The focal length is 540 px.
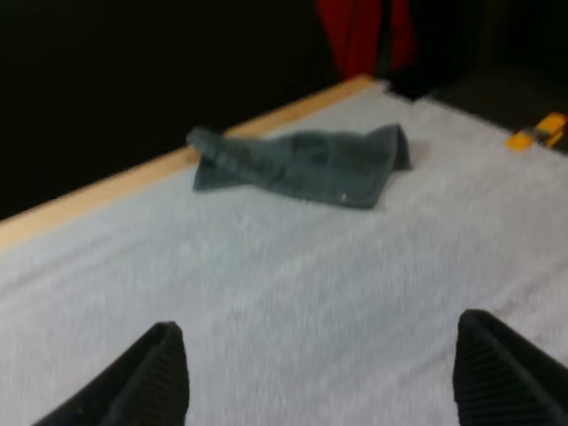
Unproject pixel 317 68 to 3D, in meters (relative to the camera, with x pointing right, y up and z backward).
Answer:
(0.050, 0.354, -1.247)

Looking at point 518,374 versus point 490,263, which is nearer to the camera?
point 518,374

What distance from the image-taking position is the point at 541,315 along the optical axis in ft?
1.654

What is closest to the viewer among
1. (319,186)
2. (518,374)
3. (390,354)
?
(518,374)

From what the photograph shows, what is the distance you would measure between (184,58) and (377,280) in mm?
681

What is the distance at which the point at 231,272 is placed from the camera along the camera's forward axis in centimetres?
58.0

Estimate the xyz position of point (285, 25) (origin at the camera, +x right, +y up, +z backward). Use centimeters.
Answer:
(-2.1, 41.9, -115.3)

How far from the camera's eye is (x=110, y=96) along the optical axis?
97.2cm

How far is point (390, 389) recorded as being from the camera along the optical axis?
0.455 meters

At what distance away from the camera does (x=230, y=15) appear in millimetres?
1071

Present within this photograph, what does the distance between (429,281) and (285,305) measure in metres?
0.147

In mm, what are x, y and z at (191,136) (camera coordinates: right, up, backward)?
(-145, 121, -755)

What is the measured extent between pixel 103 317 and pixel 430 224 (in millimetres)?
366

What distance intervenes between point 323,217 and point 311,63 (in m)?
0.686

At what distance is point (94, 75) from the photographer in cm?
95.4

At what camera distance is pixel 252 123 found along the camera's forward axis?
2.771 ft

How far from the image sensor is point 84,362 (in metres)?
0.498

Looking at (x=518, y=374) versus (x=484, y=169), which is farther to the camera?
(x=484, y=169)

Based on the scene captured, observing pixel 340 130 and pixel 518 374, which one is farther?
pixel 340 130

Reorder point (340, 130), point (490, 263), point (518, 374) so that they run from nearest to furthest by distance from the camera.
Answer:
point (518, 374) < point (490, 263) < point (340, 130)

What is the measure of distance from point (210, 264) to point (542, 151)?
18.10 inches

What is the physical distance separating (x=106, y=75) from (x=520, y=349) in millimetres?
994

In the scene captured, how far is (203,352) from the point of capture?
0.498 m
